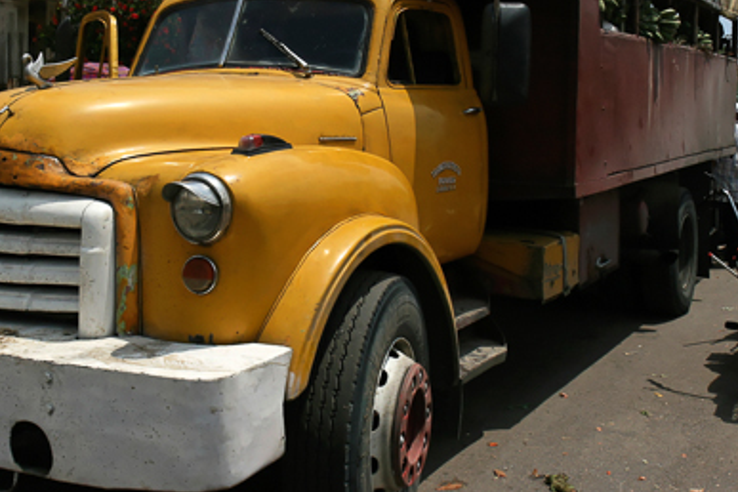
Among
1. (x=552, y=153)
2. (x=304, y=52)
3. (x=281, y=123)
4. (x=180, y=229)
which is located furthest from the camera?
(x=552, y=153)

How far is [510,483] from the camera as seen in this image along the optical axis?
4.64 meters

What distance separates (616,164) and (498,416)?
1.84m

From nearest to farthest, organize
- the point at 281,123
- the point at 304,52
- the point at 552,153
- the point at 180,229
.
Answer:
the point at 180,229 → the point at 281,123 → the point at 304,52 → the point at 552,153

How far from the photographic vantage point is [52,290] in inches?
128

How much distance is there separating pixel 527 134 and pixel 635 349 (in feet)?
7.76

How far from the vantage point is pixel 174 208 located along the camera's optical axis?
10.1ft

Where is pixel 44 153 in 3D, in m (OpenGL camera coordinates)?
(-1.08, 0.31, -3.28)

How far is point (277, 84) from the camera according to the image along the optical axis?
4085 millimetres

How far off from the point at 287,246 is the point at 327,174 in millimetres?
391

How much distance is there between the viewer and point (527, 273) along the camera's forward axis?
540 centimetres

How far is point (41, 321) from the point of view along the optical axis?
3.32 metres

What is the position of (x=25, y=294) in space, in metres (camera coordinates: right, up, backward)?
(-1.13, -0.16, -3.27)

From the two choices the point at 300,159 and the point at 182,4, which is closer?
the point at 300,159

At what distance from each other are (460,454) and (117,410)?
2507 mm

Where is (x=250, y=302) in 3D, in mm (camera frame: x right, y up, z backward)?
(-374, -177, -3169)

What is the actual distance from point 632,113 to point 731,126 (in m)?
4.40

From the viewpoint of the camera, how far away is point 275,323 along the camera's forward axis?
3171 millimetres

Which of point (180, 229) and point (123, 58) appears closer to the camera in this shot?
point (180, 229)

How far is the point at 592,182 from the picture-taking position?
584 centimetres

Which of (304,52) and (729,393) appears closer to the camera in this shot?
(304,52)

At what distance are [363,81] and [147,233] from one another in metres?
1.64

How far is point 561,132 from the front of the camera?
18.2ft
